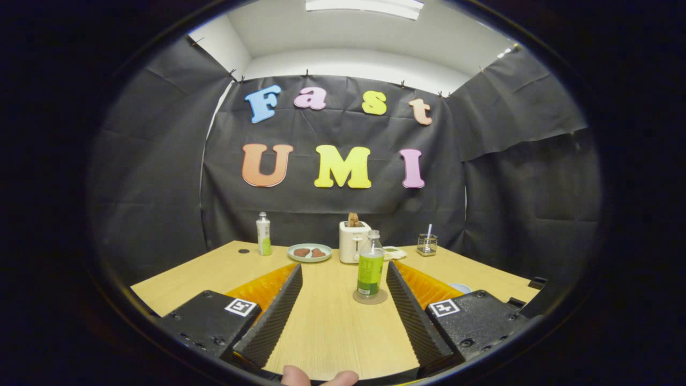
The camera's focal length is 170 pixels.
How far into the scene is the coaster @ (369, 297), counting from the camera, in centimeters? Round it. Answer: 35
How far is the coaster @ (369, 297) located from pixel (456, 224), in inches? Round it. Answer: 40
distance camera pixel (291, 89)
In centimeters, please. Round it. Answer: 92
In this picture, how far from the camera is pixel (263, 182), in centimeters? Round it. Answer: 86
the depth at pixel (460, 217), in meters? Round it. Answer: 1.05
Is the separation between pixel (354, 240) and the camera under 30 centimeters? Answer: No
